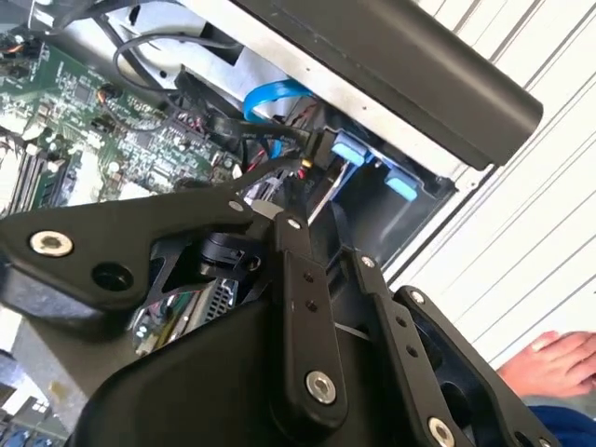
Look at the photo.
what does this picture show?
it shows a black gripper working over the inside of an opened computer, with a person's hand off to the side.
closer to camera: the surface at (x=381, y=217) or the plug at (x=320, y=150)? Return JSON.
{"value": "plug at (x=320, y=150)"}
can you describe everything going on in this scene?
a black gripper reaches into an open computer case, with a green circuit board and a tangle of cables on the left. there's a blue cable and some blue plastic tabs near the middle. on the right is a white surface with dark parallel lines, and someone's hand shows at the lower right edge.
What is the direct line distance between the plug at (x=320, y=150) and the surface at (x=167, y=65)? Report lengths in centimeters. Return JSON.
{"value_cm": 20.0}
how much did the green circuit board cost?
can't tell from a photo
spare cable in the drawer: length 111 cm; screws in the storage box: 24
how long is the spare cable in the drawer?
111 cm
